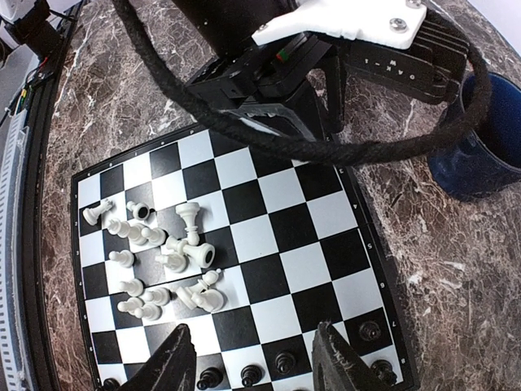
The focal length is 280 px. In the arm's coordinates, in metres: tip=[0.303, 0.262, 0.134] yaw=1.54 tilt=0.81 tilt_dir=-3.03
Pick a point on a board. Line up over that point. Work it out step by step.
Board: at (288, 227)
Going straight down, the gripper lands at: (276, 315)
Error right in the picture ≈ 0.011 m
Error up in the picture ≈ 0.067 m
Picture right, in the arm's axes = (cos(yaw), sin(yaw)) = (cos(1.54), sin(1.54)) = (0.031, 1.000)
Picture up, in the arm's axes = (-sin(yaw), cos(yaw)) = (-1.000, 0.031)
Move = error right × picture right + error up × picture up = 0.011 × (0.031, 1.000) + 0.067 × (-1.000, 0.031) = (-0.067, 0.013) m
Goal = tip + move = (0.303, 0.262) + (-0.067, 0.013) = (0.236, 0.275) m
Distance to move = √((-0.067)² + 0.013²) = 0.068 m
Lined up before the move (within 0.02 m)? 0.068 ≥ 0.02, so no
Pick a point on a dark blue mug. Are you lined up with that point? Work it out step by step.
Dark blue mug: at (473, 170)
Going straight down, the gripper lands at: (276, 315)
Error right in the picture ≈ 0.152 m
Error up in the picture ≈ 0.088 m
Picture right, in the arm's axes = (cos(yaw), sin(yaw)) = (cos(1.54), sin(1.54)) = (0.031, 1.000)
Picture up, in the arm's axes = (-sin(yaw), cos(yaw)) = (-1.000, 0.031)
Move = error right × picture right + error up × picture up = 0.152 × (0.031, 1.000) + 0.088 × (-1.000, 0.031) = (-0.083, 0.155) m
Goal = tip + move = (0.303, 0.262) + (-0.083, 0.155) = (0.220, 0.417) m
Distance to move = √((-0.083)² + 0.155²) = 0.176 m
Lined up (within 0.02 m)? 0.176 ≥ 0.02, so no
